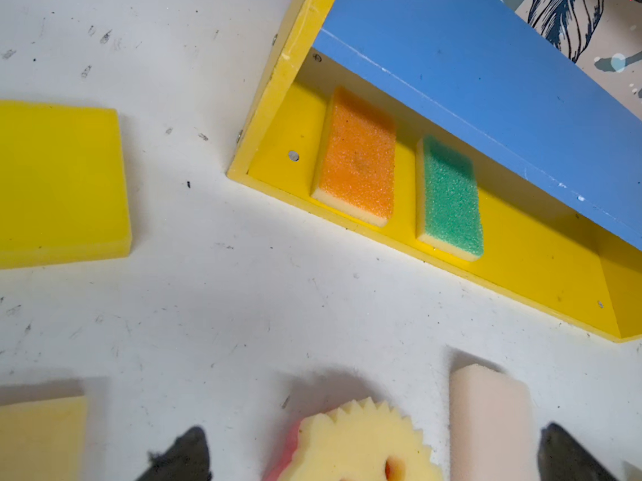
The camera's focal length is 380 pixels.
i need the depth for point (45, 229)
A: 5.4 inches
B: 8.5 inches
B
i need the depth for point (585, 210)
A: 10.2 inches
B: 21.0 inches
A
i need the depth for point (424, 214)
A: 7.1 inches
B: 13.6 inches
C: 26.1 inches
B
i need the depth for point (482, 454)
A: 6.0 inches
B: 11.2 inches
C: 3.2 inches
B
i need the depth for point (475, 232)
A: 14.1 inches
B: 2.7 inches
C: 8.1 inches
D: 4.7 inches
A
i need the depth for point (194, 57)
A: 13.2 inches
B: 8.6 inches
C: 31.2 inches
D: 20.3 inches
A
